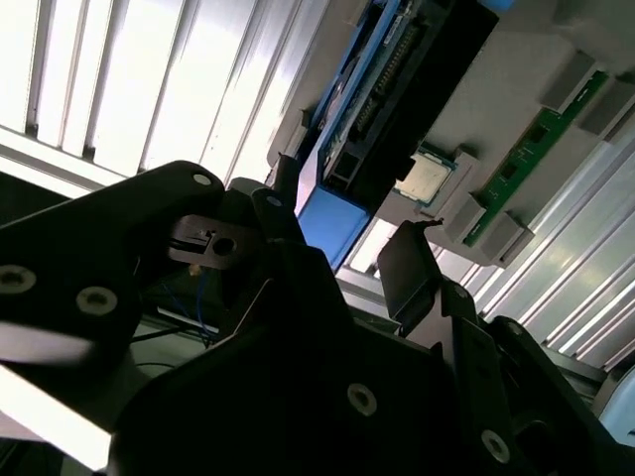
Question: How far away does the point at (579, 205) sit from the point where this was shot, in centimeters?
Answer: Estimated at 30.5 cm.

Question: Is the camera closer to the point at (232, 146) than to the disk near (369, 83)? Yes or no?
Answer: No

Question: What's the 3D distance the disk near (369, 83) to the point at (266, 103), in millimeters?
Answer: My estimate is 156 mm.

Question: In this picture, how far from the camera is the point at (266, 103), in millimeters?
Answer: I'd estimate 268 mm.

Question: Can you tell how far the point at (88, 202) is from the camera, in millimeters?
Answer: The point at (88, 202) sits about 80 mm away.

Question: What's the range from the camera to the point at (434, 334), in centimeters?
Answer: Depth: 10.2 cm.

